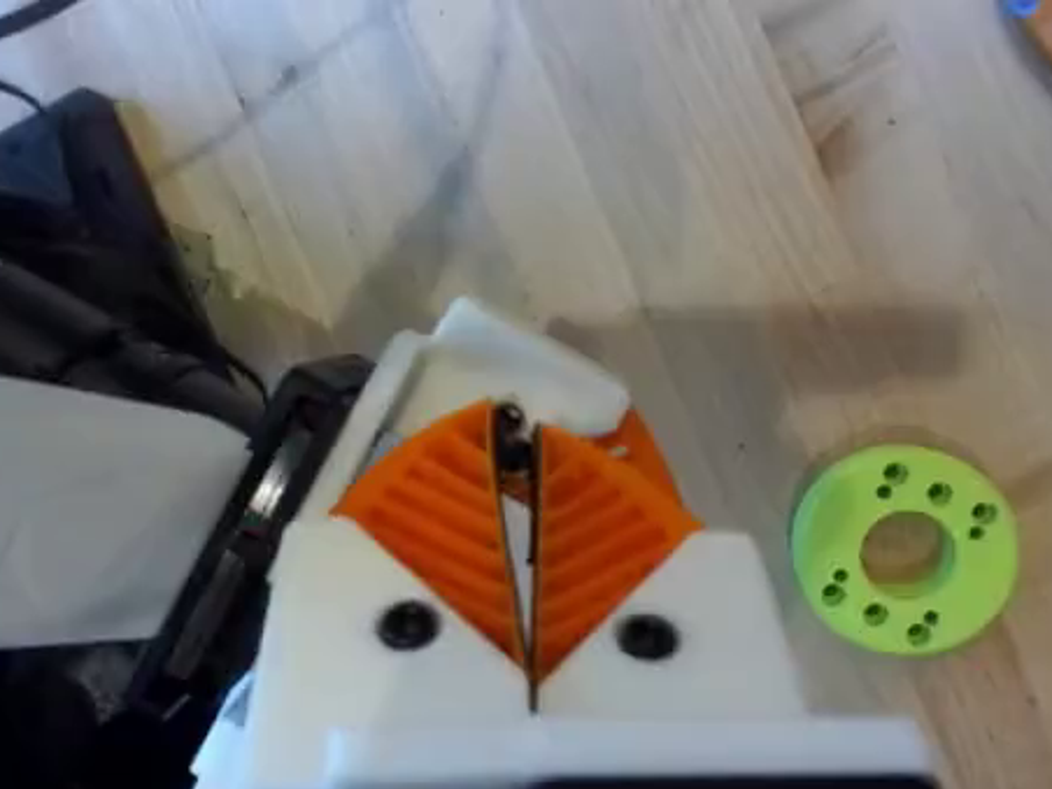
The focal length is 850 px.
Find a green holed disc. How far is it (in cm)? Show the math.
Location: (901, 548)
Edge pixels: (792, 550), (1015, 550)
Apparent size = 1015 - 792 = 223 px
True size ≈ 8.8 cm
Depth = focal length * true size / apparent size = 850 * 8.8 / 223 = 33.5 cm
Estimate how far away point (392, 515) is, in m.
0.166
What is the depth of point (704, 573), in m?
0.153
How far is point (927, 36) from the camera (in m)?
0.352
